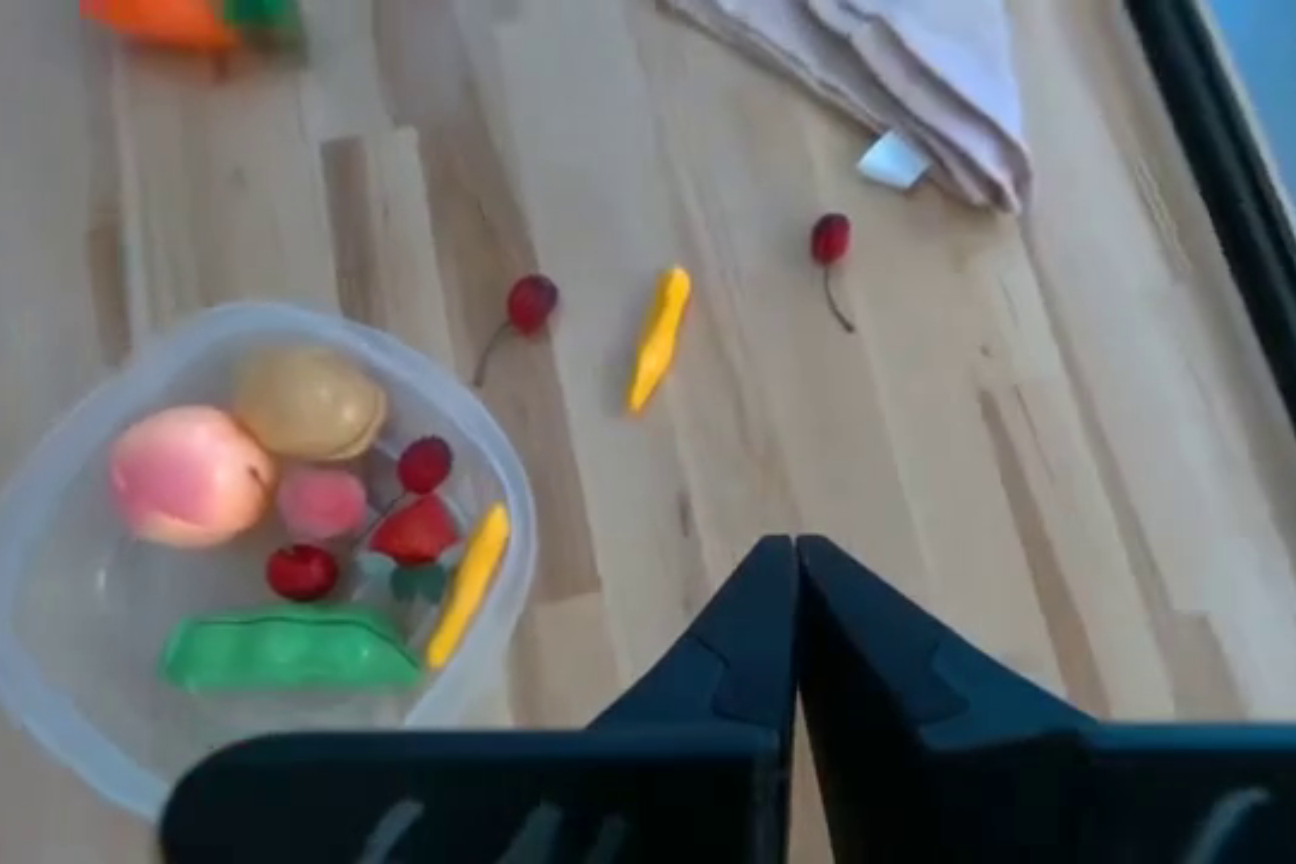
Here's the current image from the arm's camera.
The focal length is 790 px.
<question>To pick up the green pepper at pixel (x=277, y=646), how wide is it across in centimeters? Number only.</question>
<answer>2.8</answer>
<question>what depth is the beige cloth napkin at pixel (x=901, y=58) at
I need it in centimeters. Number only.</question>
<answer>35.7</answer>
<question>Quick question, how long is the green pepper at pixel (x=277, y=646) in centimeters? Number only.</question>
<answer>8.1</answer>
